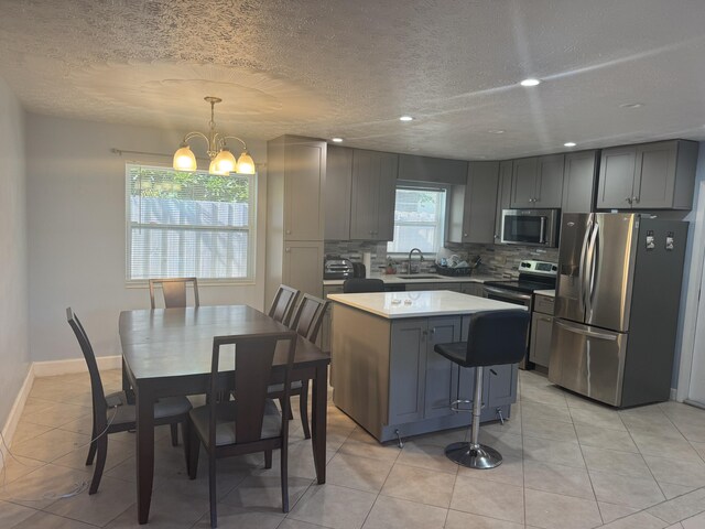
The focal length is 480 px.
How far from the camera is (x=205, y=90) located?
3.11m

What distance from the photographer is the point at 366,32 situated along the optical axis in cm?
209

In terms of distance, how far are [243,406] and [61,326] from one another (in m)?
2.95

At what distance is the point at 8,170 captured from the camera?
10.5ft

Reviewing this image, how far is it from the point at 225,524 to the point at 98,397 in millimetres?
918

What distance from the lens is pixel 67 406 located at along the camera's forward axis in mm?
3643

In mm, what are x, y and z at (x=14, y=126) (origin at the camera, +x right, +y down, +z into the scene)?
(-2429, -995, 3447)

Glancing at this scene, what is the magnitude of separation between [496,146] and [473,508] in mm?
3474

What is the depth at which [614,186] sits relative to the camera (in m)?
4.56

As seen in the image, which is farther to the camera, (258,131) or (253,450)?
(258,131)

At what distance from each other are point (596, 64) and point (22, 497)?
362 centimetres

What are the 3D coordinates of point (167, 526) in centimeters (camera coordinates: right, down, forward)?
(-87, 124, 227)

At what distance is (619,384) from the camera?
3955 millimetres

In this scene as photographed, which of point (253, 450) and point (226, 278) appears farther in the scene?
point (226, 278)

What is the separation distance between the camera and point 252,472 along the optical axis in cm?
280

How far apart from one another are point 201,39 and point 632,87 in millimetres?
2320

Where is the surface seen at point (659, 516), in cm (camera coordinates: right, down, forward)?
(161, 132, 251)

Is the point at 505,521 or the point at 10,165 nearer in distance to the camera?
the point at 505,521

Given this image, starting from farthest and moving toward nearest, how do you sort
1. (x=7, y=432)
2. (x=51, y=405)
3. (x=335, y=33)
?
1. (x=51, y=405)
2. (x=7, y=432)
3. (x=335, y=33)

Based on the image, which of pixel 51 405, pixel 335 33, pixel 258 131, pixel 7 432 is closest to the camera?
pixel 335 33

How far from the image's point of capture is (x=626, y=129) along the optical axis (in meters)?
3.76

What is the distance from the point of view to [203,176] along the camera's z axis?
4.84 meters

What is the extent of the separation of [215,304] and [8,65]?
2.82 m
